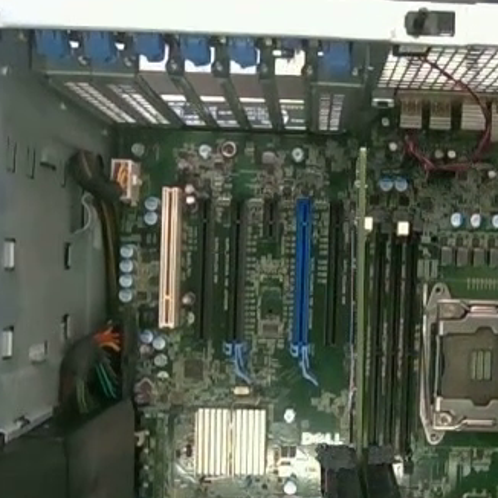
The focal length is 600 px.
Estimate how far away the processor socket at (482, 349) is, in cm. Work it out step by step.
Real size: about 8.4 cm
Opposite edges: (482, 300), (482, 431)
Size in the image = 431 - 300 = 131 px
Depth = focal length * real size / size in the image = 600 * 8.4 / 131 = 38.5 cm
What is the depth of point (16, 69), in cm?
25.4
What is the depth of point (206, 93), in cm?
30.3
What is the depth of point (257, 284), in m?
0.379
